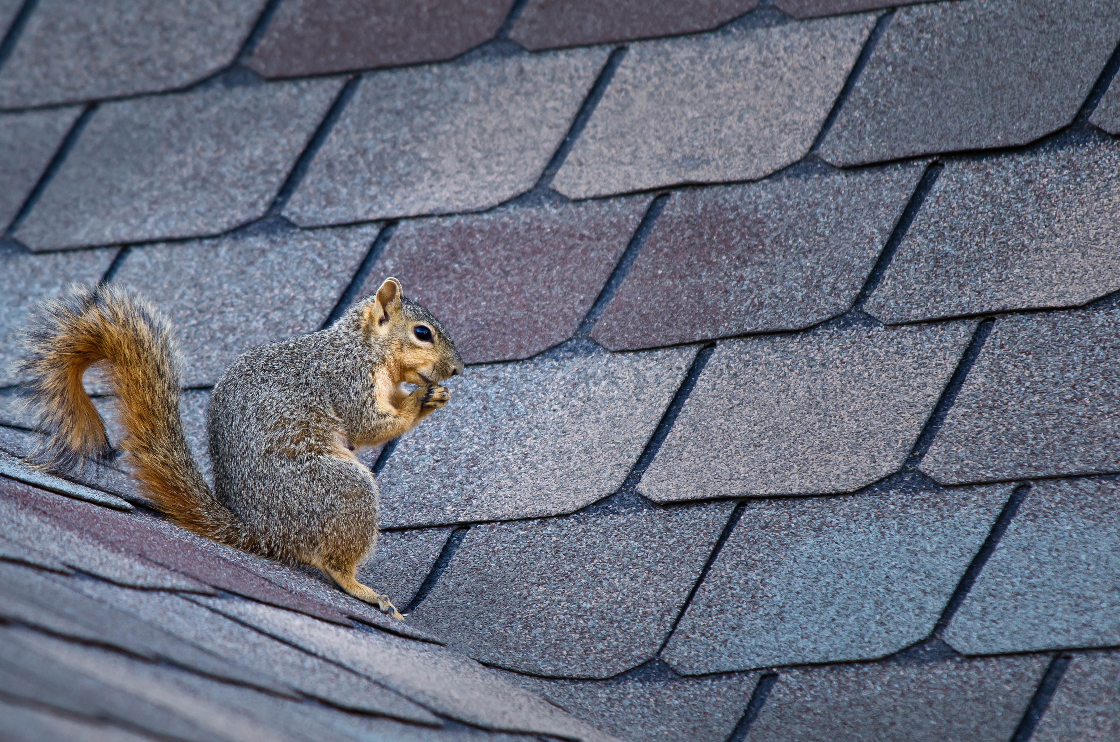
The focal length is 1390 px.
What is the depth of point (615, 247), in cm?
97.5
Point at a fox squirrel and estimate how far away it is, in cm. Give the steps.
Location: (248, 419)
Edges: (29, 385), (446, 402)
Size in pixels = √((446 − 29)² + (402 − 385)²) = 417 px
Actual size ≈ 27.0 cm
Depth = focal length × actual size ÷ size in pixels = 1390 × 27.0 ÷ 417 = 90.0 cm
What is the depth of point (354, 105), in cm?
105.4
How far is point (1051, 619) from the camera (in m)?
0.82
